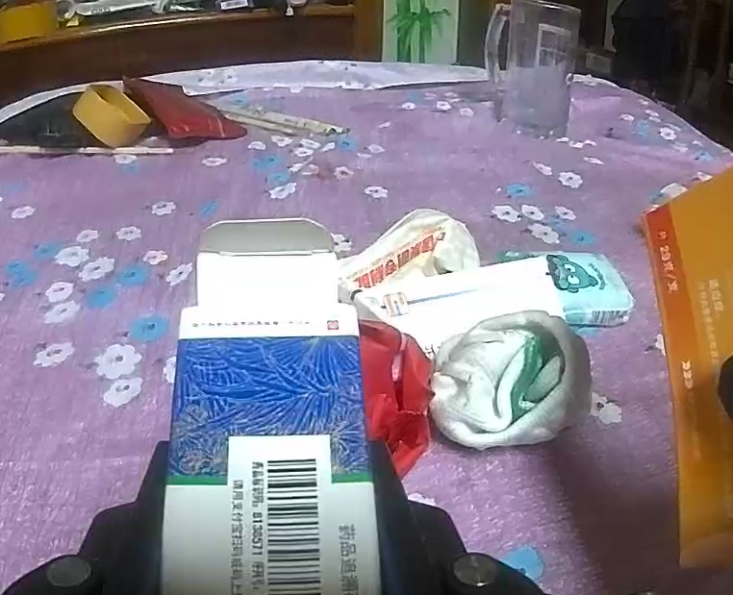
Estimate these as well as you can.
What's the z-distance of the blue box seen at [268, 433] from the camera?
Answer:
9.7 centimeters.
need distance the spot at [72, 300] to the blue box seen at [268, 433]
Answer:
26.3 centimeters.
Find the depth of the spot at [548, 114].
Answer:
62.8 centimeters.
How far does the spot at [694, 109] lie from the point of view of this shot?
Answer:
284.9 centimeters.
Looking at this photo, would you say the spot at [63, 573] is nearer to the camera than the spot at [72, 300]?
Answer:
Yes.
Distance of the spot at [63, 573] relative to the spot at [694, 109]?
Answer:
354.9 centimeters.
